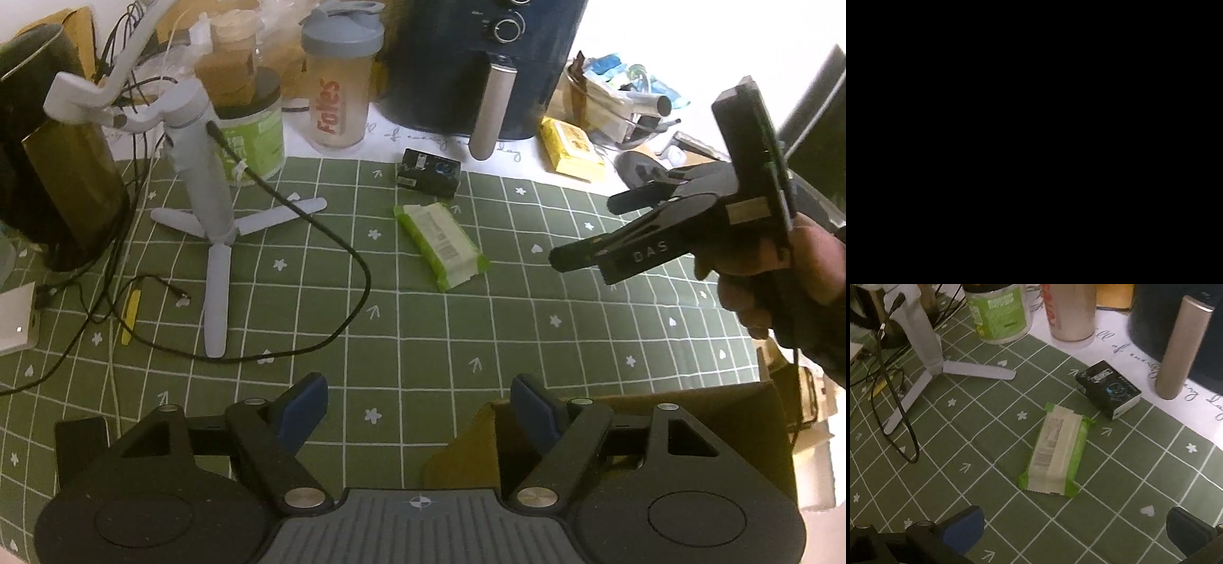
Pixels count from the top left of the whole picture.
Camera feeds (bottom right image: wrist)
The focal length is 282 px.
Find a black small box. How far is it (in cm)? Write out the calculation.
Pixel: (1108, 392)
Edges: (1091, 404), (1120, 373)
Size in pixels = sqrt((1120 - 1091)**2 + (404 - 373)**2) = 42 px
Real size ~ 5.4 cm
Distance = focal length * real size / size in pixels = 282 * 5.4 / 42 = 36.3 cm
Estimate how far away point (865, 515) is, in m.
0.282
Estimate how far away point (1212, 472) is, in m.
0.307
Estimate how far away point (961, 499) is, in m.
0.296
